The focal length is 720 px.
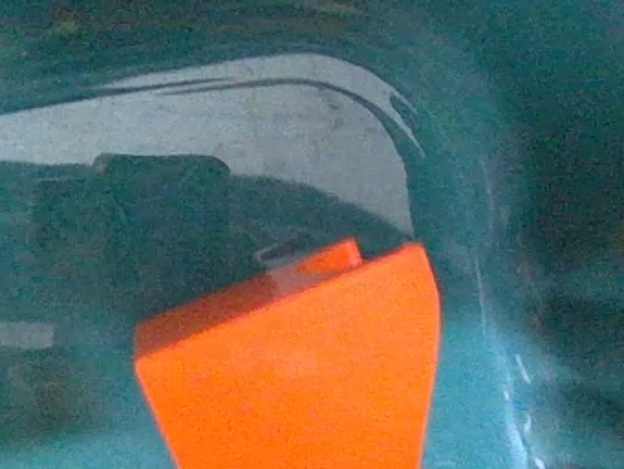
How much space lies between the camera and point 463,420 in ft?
0.403

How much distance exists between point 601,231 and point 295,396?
0.051 metres

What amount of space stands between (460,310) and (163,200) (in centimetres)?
5.2

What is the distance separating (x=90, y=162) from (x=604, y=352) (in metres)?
0.083

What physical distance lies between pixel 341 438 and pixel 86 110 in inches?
2.39

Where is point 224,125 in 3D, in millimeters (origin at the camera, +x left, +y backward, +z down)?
(14, -113, -17)

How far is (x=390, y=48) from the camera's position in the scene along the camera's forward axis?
0.112 metres

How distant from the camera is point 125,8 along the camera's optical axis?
100mm

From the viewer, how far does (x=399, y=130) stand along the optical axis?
0.376 feet

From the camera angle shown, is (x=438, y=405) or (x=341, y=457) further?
(x=438, y=405)

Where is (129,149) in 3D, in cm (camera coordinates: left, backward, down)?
(2.8, -11.0, -1.3)

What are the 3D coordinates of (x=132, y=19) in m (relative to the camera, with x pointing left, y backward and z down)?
(0.025, -0.103, -0.030)

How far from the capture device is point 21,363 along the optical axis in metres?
0.107

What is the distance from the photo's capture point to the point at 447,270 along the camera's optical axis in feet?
0.389

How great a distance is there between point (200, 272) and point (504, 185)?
0.050 meters

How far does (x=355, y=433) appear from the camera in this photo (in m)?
0.086

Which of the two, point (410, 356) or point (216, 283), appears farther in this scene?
point (216, 283)

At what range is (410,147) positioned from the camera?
0.115 metres

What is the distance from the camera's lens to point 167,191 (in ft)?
0.362

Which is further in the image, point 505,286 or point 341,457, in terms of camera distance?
point 505,286

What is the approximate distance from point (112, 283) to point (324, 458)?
4.5 cm
